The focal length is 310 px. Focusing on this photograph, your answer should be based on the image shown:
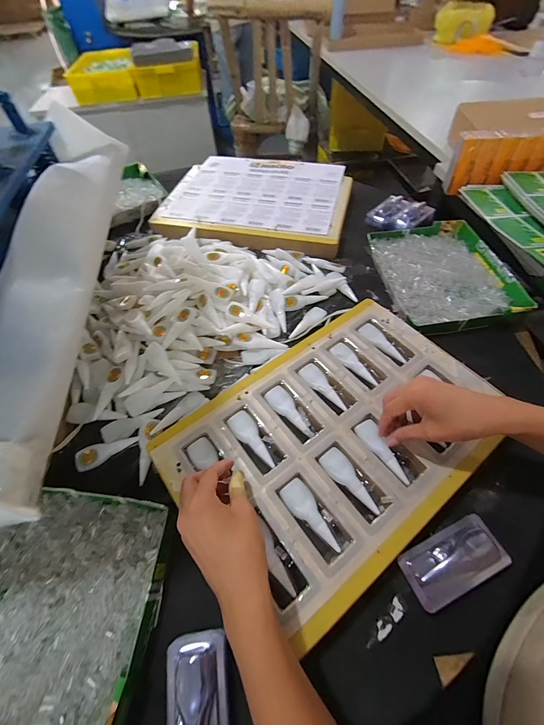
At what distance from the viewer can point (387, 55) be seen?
137.8 centimetres

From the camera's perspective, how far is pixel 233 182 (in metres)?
0.766

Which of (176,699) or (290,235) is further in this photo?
(290,235)

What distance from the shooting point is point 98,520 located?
1.225 feet

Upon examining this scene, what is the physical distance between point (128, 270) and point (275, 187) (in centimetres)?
40.1

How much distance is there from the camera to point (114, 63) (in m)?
1.965

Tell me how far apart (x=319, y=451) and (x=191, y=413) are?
0.587 feet

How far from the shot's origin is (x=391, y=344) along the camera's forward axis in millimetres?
479

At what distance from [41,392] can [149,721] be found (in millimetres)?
315

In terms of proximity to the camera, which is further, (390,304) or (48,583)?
(390,304)

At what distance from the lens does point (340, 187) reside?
73.7 cm

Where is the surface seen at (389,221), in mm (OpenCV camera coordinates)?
(259, -312, 684)

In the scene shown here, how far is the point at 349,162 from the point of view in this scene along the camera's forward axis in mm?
2285

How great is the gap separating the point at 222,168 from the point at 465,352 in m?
0.728

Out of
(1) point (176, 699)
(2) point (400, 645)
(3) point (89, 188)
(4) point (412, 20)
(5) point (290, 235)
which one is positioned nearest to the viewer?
(1) point (176, 699)

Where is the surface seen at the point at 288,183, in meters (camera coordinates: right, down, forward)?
(0.041, -0.435, 0.755)

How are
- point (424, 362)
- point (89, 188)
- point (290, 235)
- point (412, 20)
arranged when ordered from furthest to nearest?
1. point (412, 20)
2. point (290, 235)
3. point (89, 188)
4. point (424, 362)

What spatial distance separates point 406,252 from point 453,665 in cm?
62.1

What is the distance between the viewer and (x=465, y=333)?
1.726 ft

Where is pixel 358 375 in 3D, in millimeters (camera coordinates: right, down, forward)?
(127, 20, 454)

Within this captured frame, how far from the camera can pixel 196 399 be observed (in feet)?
1.503

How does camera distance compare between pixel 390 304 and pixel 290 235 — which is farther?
pixel 290 235

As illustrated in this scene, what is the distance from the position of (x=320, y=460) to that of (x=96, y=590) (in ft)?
0.926
